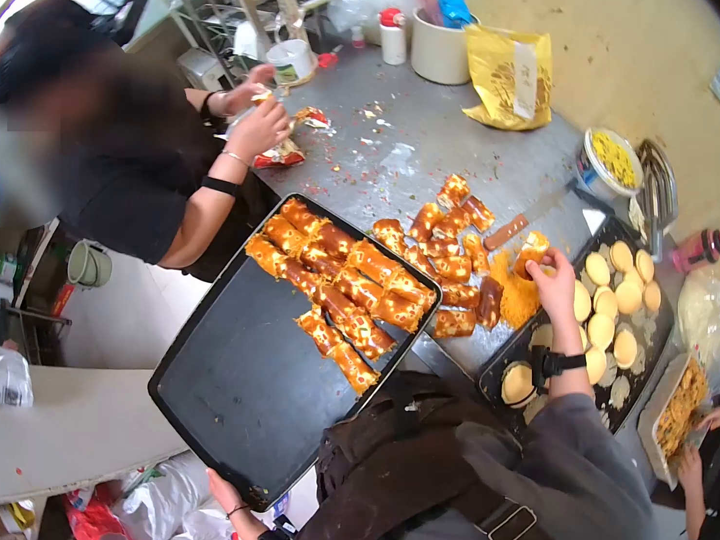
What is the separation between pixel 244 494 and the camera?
17.91 inches

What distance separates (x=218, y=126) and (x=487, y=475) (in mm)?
783

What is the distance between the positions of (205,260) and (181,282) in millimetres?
1243

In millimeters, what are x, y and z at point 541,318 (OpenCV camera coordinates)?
(374, 96, 526)

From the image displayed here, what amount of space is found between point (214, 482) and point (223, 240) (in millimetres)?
534

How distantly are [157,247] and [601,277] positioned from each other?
35.98 inches

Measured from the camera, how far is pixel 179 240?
44.3 centimetres

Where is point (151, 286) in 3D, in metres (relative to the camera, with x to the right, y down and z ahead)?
(-1.314, 0.089, 1.549)

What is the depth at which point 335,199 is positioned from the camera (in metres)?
0.668

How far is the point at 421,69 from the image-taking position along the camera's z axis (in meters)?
0.740

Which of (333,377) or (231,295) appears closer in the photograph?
(333,377)

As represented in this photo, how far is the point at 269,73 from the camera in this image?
48.9 cm

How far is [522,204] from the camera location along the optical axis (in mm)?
615

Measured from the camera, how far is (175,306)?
5.320 ft

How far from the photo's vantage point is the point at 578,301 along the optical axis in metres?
0.537

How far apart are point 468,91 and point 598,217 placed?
50.3cm

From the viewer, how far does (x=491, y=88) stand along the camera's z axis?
57.1 cm

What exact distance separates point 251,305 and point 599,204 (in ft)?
2.970

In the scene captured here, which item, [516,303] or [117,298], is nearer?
[516,303]

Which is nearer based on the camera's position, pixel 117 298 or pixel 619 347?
pixel 619 347

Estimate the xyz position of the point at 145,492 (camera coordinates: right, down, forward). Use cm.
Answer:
(-69.0, 71.5, 56.6)
